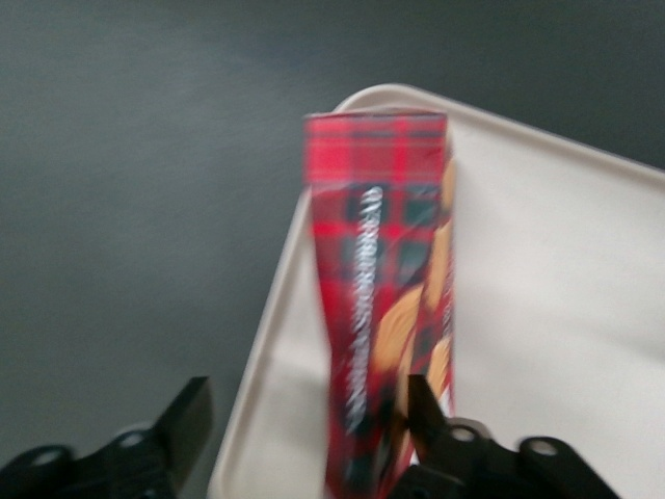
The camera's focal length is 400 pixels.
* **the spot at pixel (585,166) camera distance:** 21.0 centimeters
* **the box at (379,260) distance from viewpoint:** 13.2 centimeters
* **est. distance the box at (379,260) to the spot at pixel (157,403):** 18.4 centimeters
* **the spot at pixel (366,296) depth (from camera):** 13.2 centimeters
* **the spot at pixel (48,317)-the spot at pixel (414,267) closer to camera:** the spot at pixel (414,267)
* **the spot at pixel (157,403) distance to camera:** 24.0 centimeters
